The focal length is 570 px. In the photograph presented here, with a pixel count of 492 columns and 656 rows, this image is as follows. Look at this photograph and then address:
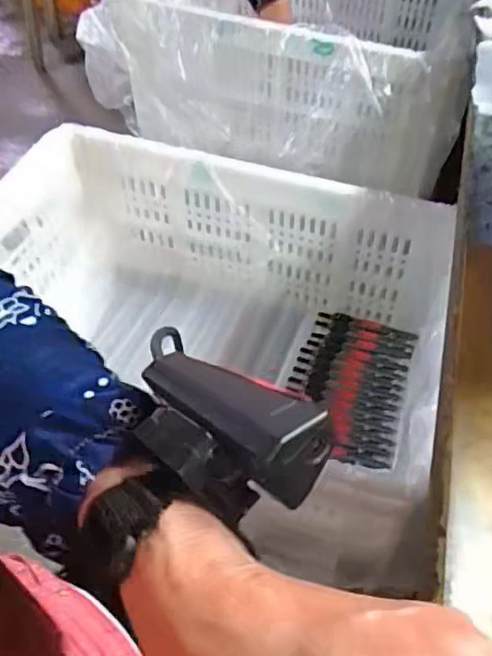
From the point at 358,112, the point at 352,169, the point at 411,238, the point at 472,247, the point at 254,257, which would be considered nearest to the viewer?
the point at 472,247

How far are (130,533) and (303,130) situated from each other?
30.04 inches

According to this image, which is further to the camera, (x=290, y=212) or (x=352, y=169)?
(x=352, y=169)

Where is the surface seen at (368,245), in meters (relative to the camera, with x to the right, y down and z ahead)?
(0.139, -0.091, 0.646)

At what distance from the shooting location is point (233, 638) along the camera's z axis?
13.2 cm

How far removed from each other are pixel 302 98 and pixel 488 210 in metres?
0.51

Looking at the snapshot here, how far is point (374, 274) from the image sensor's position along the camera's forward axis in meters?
0.67

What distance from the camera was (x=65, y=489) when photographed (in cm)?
19.0

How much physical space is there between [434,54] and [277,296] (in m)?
0.36

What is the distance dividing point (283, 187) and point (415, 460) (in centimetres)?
33.9

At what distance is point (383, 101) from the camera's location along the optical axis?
30.04 inches

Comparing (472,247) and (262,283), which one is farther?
(262,283)

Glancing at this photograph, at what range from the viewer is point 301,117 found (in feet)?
2.77

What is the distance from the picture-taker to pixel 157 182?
2.280 ft

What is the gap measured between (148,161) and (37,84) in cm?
149.4

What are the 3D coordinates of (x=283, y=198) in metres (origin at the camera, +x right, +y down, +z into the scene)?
(0.042, -0.138, 0.635)

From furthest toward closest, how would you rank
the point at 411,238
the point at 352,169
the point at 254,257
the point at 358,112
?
the point at 352,169, the point at 358,112, the point at 254,257, the point at 411,238

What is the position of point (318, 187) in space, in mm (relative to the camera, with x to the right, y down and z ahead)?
(78, -146, 617)

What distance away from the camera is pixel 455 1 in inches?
38.23

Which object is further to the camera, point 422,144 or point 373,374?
point 422,144

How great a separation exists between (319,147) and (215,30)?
198 millimetres

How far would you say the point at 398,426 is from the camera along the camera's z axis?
0.61 meters

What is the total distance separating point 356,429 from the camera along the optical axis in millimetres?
617
